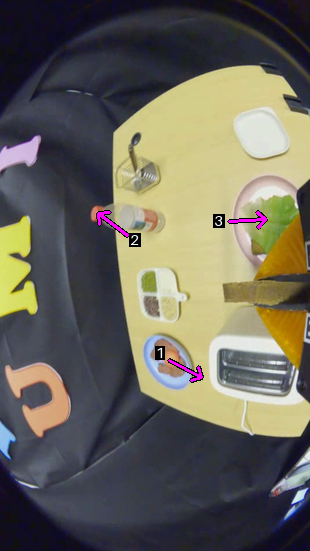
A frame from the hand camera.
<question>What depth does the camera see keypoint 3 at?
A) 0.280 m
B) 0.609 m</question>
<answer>A) 0.280 m</answer>
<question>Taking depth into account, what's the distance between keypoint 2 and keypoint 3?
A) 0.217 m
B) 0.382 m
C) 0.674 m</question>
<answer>B) 0.382 m</answer>
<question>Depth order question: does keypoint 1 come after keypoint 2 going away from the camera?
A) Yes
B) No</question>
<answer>A) Yes</answer>
